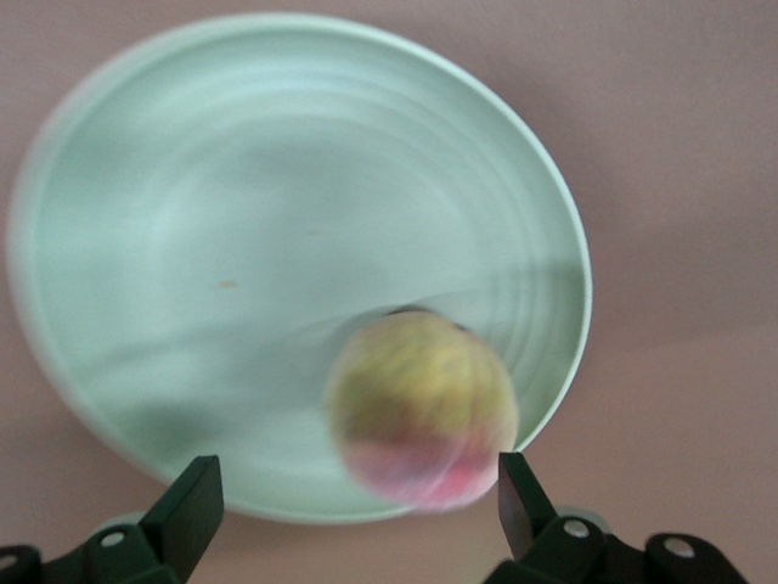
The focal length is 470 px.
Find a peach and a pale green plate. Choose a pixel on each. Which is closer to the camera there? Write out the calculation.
Peach: pixel (422, 408), depth ≈ 16.7 cm
Pale green plate: pixel (260, 183), depth ≈ 18.7 cm
Compare the depths: 16.7 < 18.7
Answer: peach
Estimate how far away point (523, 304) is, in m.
0.205
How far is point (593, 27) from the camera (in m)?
0.164
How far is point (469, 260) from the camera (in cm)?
20.0
